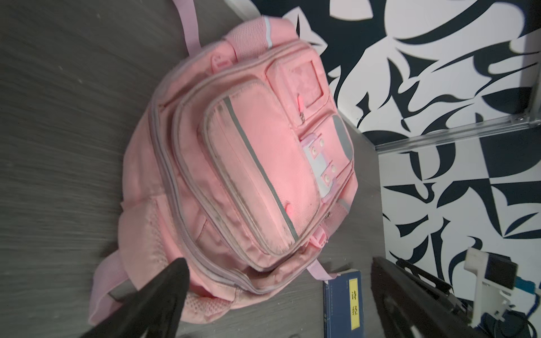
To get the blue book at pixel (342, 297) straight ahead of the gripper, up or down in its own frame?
down
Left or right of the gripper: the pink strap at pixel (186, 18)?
left
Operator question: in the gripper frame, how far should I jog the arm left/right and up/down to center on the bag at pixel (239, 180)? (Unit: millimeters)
left: 41 mm, down: 30 mm
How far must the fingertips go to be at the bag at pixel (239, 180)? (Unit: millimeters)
141 mm
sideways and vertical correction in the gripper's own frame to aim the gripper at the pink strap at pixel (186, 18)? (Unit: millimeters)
left: 115 mm, up: 135 mm
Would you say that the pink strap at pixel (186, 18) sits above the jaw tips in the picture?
yes
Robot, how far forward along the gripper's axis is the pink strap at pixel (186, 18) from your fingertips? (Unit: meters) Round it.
0.24 m
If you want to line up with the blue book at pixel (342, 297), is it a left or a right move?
right
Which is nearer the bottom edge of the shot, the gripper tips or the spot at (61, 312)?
the spot at (61, 312)
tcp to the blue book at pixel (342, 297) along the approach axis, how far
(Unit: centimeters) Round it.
18 cm
